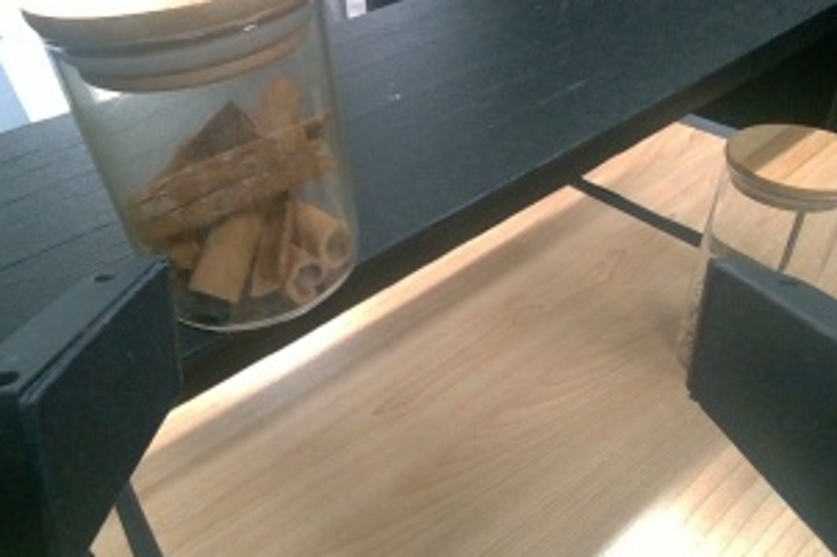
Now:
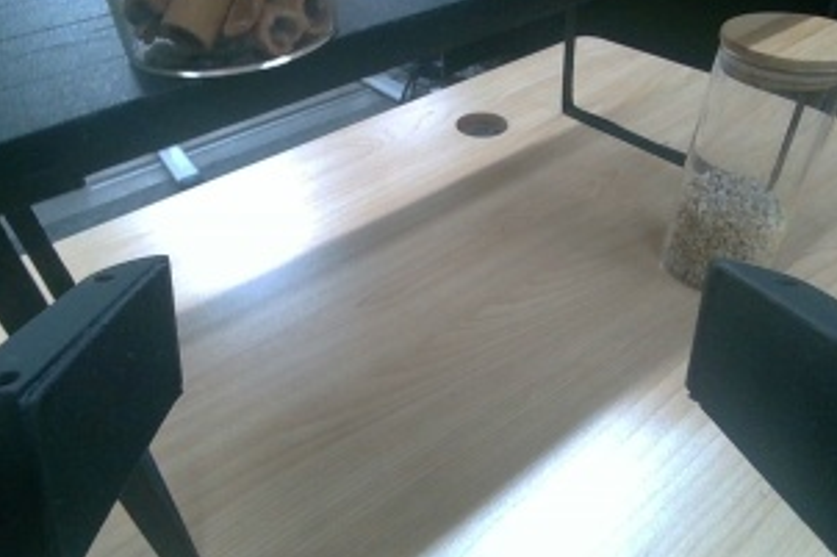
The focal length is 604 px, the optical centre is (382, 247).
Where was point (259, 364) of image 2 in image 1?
[280, 483]
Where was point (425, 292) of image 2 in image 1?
[441, 396]
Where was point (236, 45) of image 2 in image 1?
[263, 302]
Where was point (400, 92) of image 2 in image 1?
hidden
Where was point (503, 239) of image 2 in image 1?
[515, 333]
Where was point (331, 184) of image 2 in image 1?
hidden
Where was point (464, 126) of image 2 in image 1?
hidden
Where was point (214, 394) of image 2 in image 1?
[238, 519]
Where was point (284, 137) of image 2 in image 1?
hidden
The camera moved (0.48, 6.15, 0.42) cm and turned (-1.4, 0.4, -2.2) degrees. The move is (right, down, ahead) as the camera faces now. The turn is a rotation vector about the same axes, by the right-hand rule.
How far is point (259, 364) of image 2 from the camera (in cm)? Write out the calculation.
Match in image 1: (280, 483)
Lens distortion: small
With the camera's turn undone = (280, 483) rotated by (1.4, -0.4, 2.2) degrees = (268, 462)
Parallax in y = 462 - 364 = 98 px
Pixels from centre = 462 - 247 = 215 px
Depth = (focal length * move down - pixels from centre * move ahead) / parallax = (604 * 6.15 - 215 * 0.42) / 98 = (3714.6 - 90.3) / 98 = 3624.3 / 98 = 37.0 cm
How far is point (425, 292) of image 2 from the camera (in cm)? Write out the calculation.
Match in image 1: (441, 396)
Lens distortion: small
With the camera's turn undone = (441, 396) rotated by (1.4, -0.4, 2.2) degrees = (431, 382)
Parallax in y = 382 - 292 = 90 px
Pixels from centre = 382 - 247 = 135 px
Depth = (focal length * move down - pixels from centre * move ahead) / parallax = (604 * 6.15 - 135 * 0.42) / 90 = (3714.6 - 56.7) / 90 = 3657.9 / 90 = 40.6 cm
